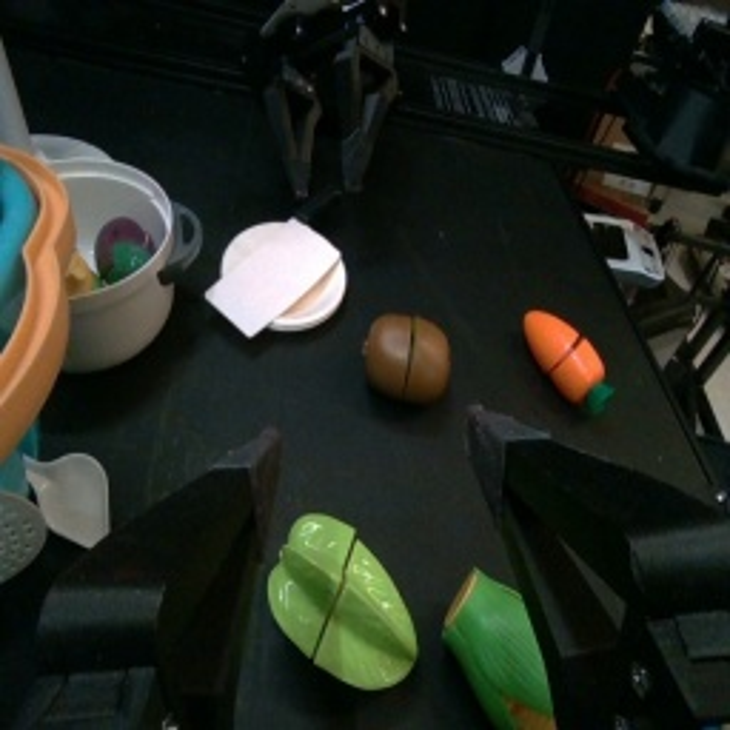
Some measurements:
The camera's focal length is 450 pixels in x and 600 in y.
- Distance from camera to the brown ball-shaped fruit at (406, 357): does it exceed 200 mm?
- Yes
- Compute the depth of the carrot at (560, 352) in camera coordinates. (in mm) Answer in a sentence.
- The carrot at (560, 352) lies at roughly 368 mm from the camera.
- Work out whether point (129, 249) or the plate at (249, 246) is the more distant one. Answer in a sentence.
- Ranking point (129, 249) and the plate at (249, 246) by depth, the farther comes out as the plate at (249, 246).
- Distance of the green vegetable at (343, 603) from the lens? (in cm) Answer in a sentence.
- Measured from the camera, the green vegetable at (343, 603) is 21.8 cm away.
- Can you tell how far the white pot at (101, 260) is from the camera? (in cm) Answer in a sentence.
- From the lens, the white pot at (101, 260) is about 33.2 cm away.
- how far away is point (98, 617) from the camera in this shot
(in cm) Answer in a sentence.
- Along the camera's viewing axis, point (98, 617) is 6.9 cm out.
